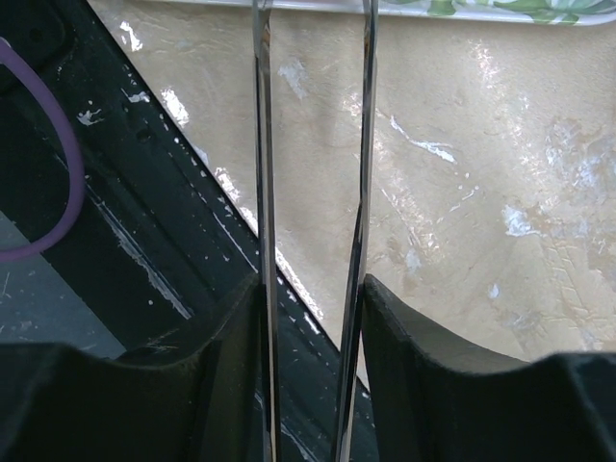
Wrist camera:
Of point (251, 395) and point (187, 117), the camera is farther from point (187, 117).
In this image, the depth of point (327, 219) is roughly 23 cm.
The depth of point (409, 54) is 21 cm.
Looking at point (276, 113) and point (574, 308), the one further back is point (574, 308).
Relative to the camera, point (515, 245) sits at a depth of 24 cm.
